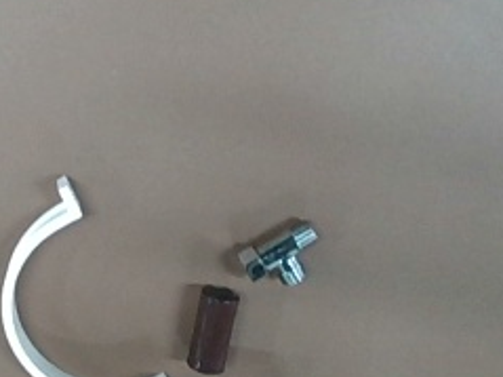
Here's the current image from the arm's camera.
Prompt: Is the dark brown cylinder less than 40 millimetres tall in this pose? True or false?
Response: True.

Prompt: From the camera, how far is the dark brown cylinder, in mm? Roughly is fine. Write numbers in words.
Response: Six hundred millimetres.

